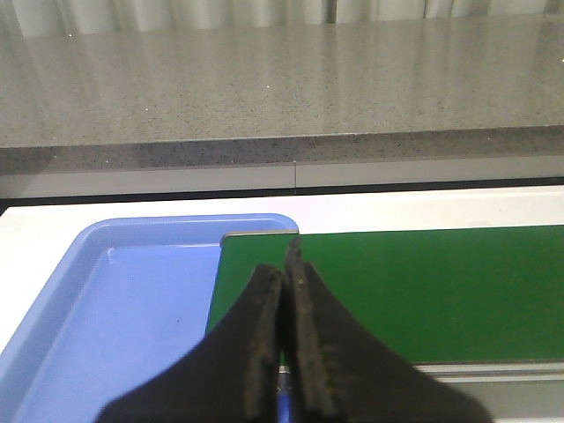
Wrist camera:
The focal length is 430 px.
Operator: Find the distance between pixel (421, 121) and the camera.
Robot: 57.9 centimeters or so.
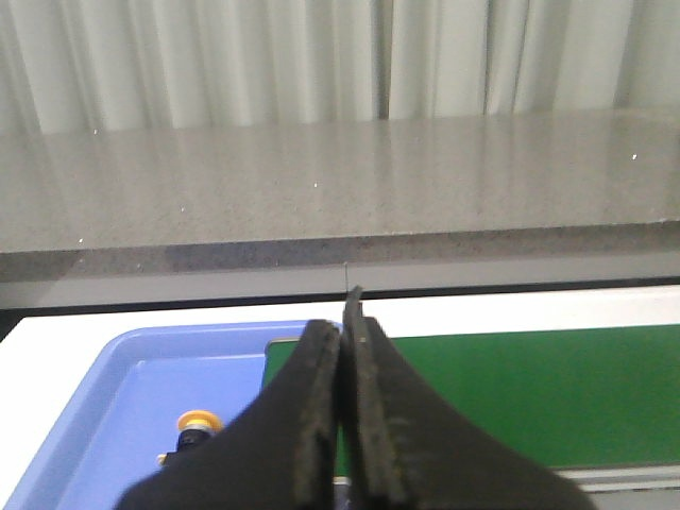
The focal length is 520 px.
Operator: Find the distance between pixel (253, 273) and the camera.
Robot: 64.0 centimeters or so.
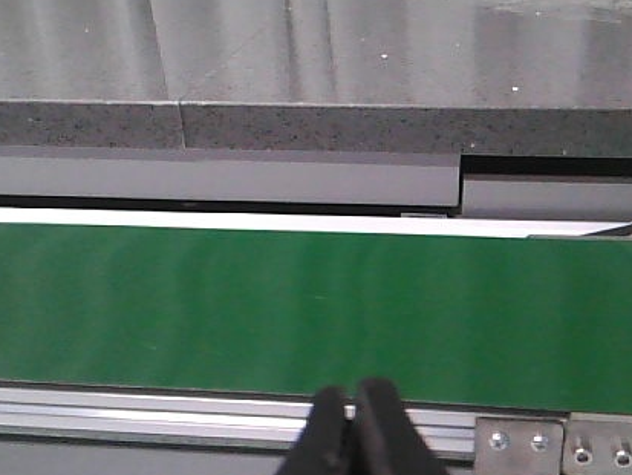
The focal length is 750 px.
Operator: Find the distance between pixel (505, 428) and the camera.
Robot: 28.6 centimeters or so.
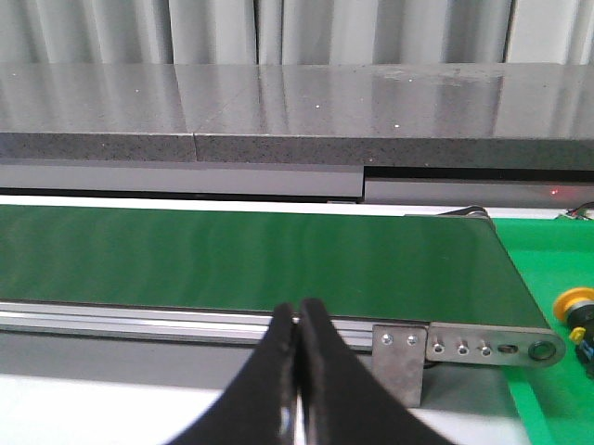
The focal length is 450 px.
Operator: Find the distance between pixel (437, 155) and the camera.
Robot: 56.7 centimeters or so.
